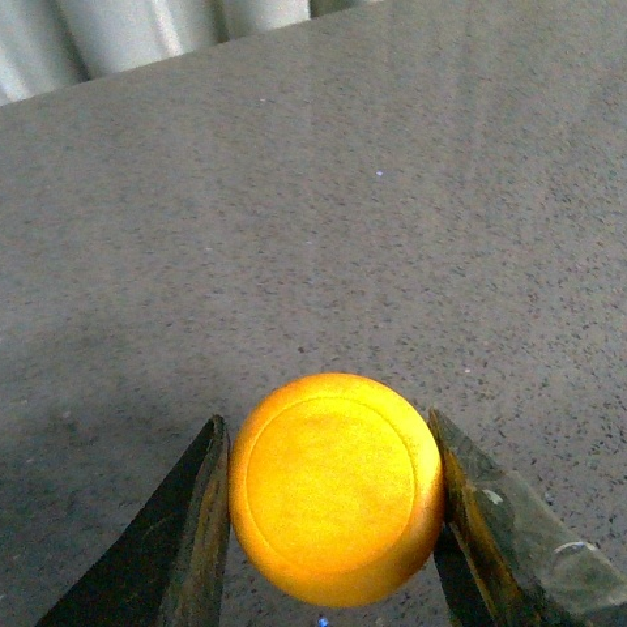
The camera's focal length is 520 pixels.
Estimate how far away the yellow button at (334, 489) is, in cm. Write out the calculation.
True size: about 3.4 cm
Endpoints: (230, 489), (442, 489)
Size in pixels = 442 - 230 = 212 px
Distance from the camera = focal length * true size / size in pixels = 520 * 3.4 / 212 = 8.3 cm
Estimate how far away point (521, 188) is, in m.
0.33
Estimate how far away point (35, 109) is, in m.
0.44
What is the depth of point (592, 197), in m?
0.32
